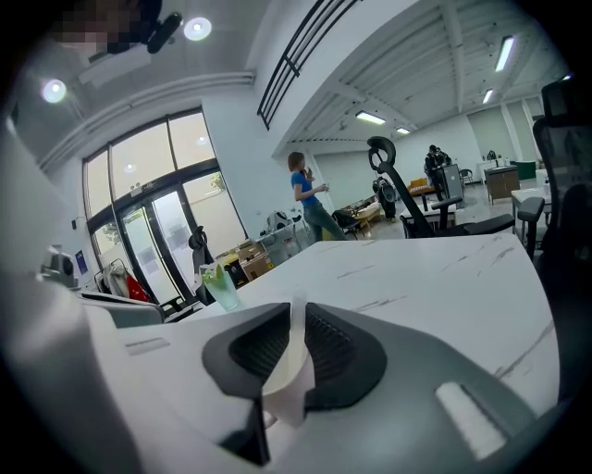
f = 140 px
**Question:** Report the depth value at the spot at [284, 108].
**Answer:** 186.7 centimeters.

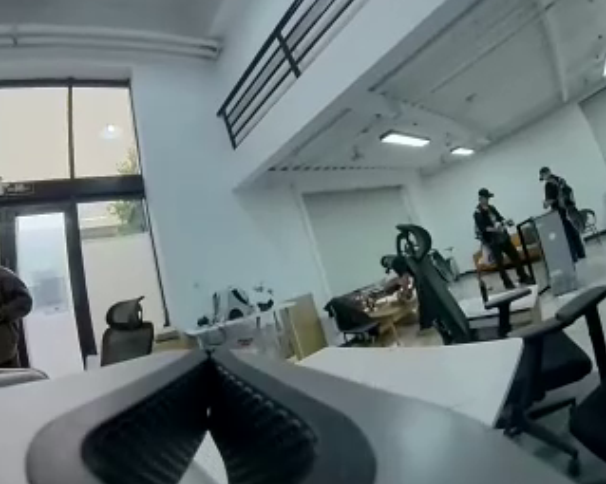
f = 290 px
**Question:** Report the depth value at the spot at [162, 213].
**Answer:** 310.4 centimeters.

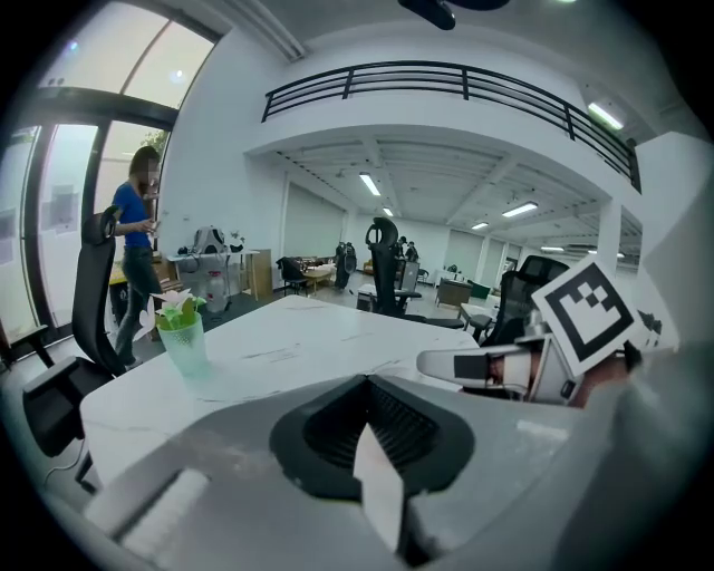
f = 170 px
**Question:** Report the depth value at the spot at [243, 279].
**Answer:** 244.3 centimeters.

